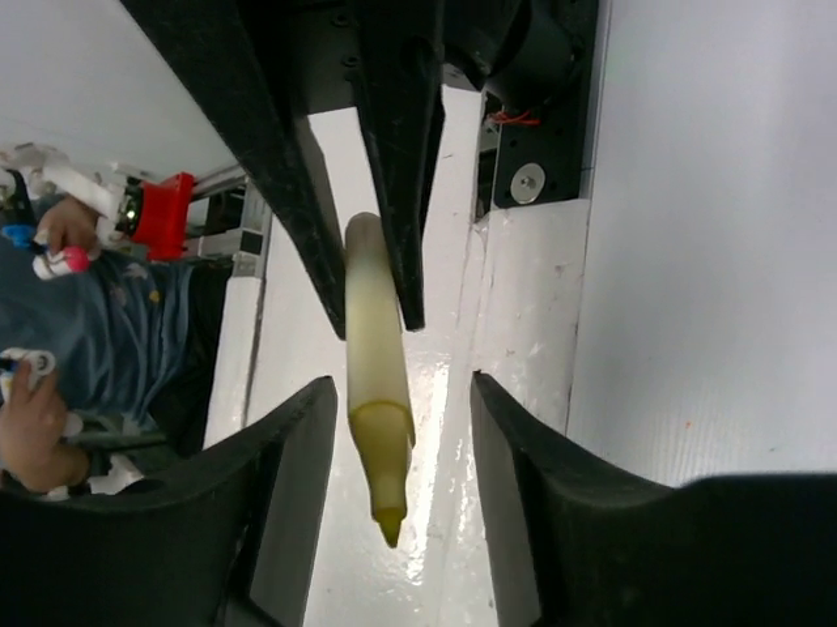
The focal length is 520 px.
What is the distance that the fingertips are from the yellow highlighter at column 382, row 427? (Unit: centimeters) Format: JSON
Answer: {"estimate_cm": 4.1}
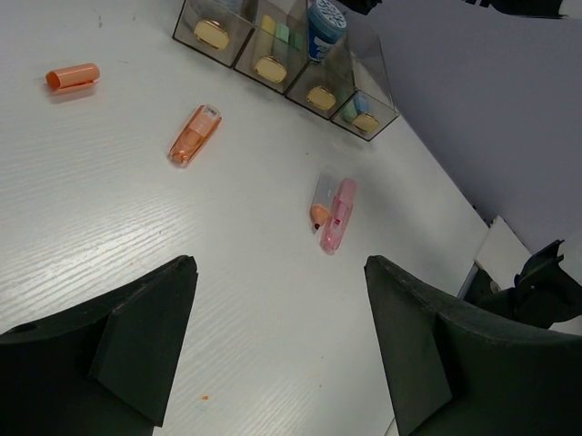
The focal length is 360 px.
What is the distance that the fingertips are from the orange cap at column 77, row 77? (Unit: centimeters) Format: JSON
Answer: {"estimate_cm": 27.6}
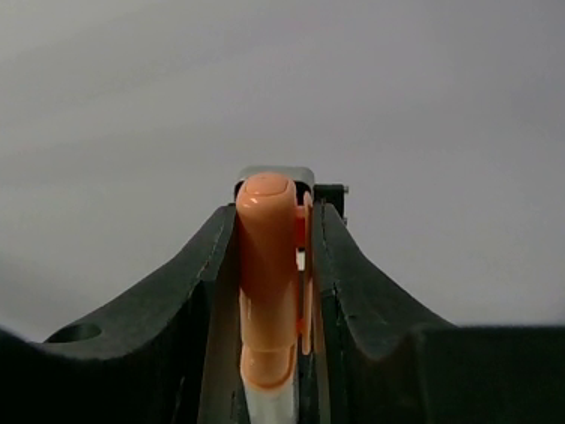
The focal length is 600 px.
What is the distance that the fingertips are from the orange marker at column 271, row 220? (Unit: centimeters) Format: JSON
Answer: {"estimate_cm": 1.4}
